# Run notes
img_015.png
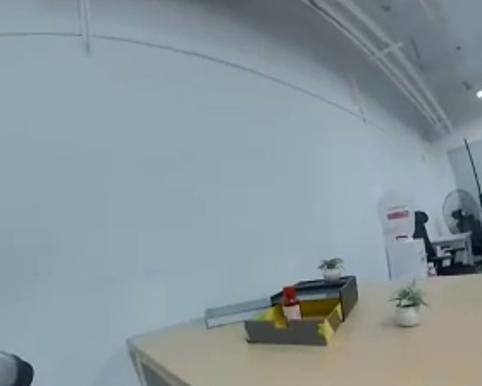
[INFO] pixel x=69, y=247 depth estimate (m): 0.8
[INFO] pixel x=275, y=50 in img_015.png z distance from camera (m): 2.2
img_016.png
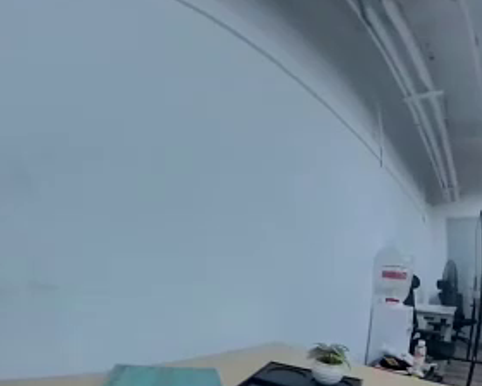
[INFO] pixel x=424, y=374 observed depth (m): 1.2
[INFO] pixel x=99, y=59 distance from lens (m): 0.8
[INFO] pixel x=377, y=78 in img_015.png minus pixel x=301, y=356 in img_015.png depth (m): 3.6
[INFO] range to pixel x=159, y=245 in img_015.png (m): 1.0
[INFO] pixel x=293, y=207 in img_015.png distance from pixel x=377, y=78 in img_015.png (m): 3.6
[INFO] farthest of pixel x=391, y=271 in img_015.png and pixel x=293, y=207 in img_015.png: pixel x=391, y=271 in img_015.png
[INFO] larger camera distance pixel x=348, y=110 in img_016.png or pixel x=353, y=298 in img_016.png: pixel x=348, y=110 in img_016.png
